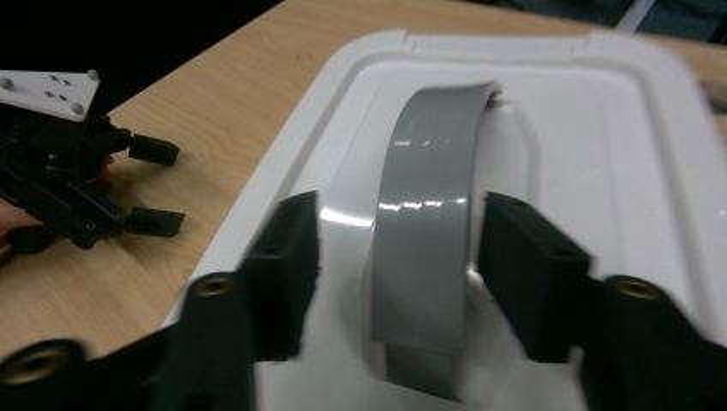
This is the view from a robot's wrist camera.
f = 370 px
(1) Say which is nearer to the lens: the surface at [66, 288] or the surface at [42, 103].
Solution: The surface at [42, 103]
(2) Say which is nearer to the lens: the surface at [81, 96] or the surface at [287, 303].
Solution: The surface at [287, 303]
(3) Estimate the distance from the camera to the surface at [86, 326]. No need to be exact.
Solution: 268 millimetres
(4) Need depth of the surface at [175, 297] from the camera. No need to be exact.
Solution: 271 millimetres
